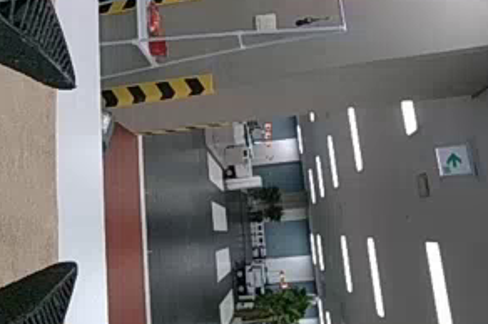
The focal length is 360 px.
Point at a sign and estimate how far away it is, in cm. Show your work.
Location: (455, 162)
Endpoints: (452, 145), (456, 173)
Size in the image = sqrt((456 - 452)^2 + (173 - 145)^2) = 28 px
Physical size: about 22.2 cm
Depth = focal length * physical size / size in the image = 360 * 22.2 / 28 = 285.4 cm
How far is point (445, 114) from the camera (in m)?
3.215
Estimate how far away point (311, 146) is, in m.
8.485
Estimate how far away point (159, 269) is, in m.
3.586
